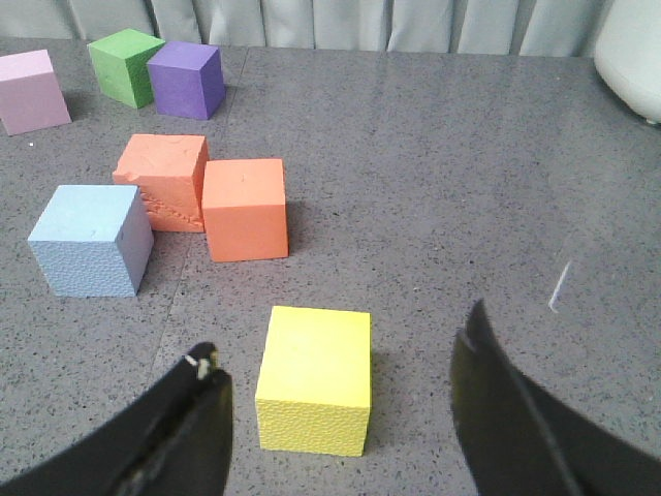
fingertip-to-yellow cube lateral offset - left: 11 mm
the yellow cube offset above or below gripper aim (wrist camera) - down: 101 mm
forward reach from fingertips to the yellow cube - 120 mm
